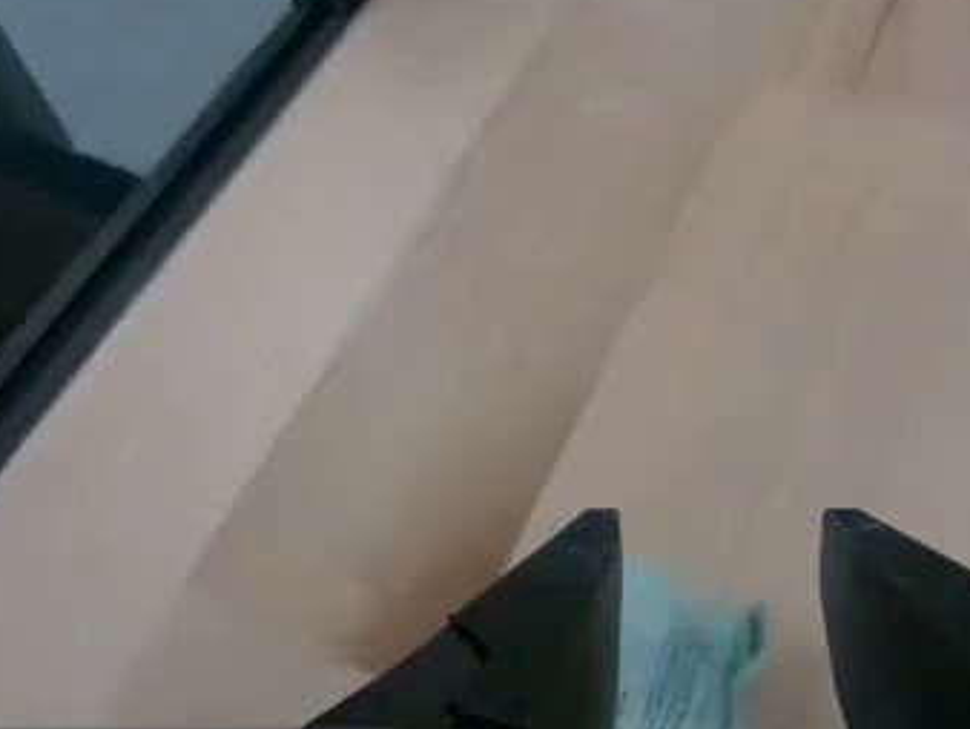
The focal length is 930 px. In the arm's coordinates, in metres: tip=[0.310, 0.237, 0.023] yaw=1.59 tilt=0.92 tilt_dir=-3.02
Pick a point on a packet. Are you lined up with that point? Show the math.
Packet: pixel (675, 707)
Spot straight below the gripper: (726, 615)
Error right in the picture ≈ -0.007 m
Error up in the picture ≈ -0.012 m
Picture right, in the arm's axes = (cos(yaw), sin(yaw)) = (cos(1.59), sin(1.59)) = (-0.019, 1.000)
Picture up, in the arm's axes = (-sin(yaw), cos(yaw)) = (-1.000, -0.019)
Move = error right × picture right + error up × picture up = -0.007 × (-0.019, 1.000) + (-0.012) × (-1.000, -0.019) = (0.012, -0.007) m
Target = tip + move = (0.310, 0.237) + (0.012, -0.007) = (0.322, 0.230) m
Distance to move = √(0.012² + (-0.007)²) = 0.014 m
Lined up (within 0.02 m)? 0.014 < 0.02, so yes
